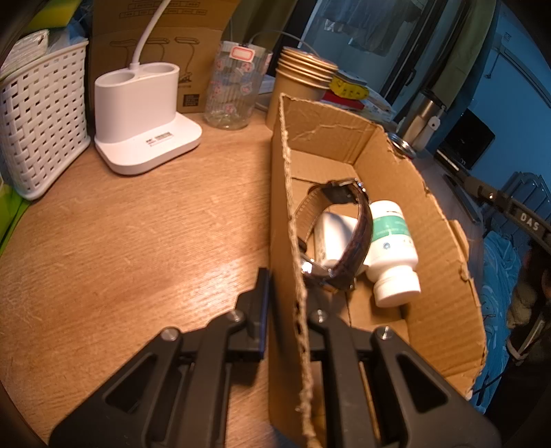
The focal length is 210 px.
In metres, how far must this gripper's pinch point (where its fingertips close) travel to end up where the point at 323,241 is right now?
0.042

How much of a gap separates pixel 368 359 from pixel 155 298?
113 millimetres

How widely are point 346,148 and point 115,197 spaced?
0.820 feet

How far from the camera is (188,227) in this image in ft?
0.457

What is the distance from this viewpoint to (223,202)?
0.163 metres

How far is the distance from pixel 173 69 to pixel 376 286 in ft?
0.883

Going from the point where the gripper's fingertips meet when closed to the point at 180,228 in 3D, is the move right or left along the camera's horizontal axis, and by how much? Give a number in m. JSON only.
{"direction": "left", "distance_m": 0.065}

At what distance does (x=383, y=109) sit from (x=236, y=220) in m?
0.601

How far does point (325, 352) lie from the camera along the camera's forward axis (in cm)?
6.2

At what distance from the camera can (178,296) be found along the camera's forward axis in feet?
0.358

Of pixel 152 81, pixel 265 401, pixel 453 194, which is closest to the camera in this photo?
pixel 265 401

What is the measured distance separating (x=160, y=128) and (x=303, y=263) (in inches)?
7.53

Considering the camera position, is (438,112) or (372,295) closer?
(372,295)

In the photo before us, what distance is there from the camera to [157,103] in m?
0.159

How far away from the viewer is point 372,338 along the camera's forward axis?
67 mm

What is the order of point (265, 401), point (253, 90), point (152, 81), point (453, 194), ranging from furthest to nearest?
point (453, 194), point (253, 90), point (152, 81), point (265, 401)

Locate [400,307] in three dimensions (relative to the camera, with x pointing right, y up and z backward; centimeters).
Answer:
(10.7, -7.2, -14.5)

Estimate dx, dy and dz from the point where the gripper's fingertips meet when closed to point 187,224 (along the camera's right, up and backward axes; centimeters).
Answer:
(-6.1, 3.3, -1.0)

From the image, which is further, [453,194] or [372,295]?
[453,194]

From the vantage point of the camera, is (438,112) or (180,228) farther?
(438,112)

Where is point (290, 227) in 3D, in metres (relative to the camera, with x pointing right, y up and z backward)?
(0.007, -0.002, -0.089)

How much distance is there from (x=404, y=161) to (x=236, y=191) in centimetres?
16.2

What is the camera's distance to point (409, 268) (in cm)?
12.1

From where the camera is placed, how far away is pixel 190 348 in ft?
0.208

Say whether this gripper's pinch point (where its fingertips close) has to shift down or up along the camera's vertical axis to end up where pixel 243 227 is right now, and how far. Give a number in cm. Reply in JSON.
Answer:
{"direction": "up", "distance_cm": 3.1}

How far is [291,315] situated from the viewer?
73mm

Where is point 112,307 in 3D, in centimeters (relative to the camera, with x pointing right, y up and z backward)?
(-9.4, -4.9, -8.8)
